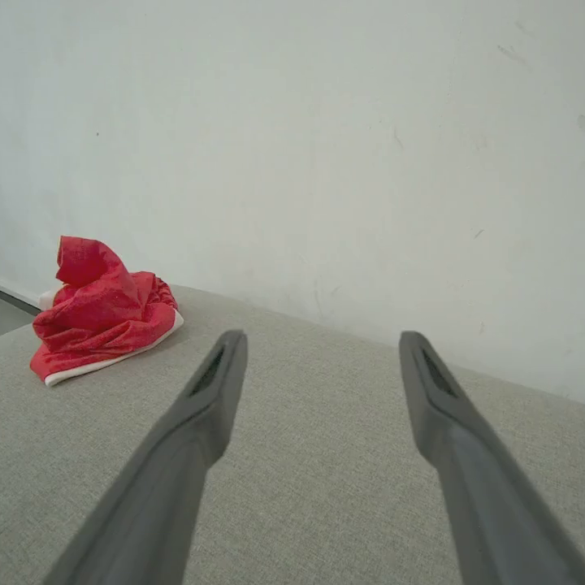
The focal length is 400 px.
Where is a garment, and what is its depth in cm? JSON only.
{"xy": [103, 313], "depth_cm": 40.1}
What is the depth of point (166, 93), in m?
0.660
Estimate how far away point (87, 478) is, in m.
0.279
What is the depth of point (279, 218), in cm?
64.2
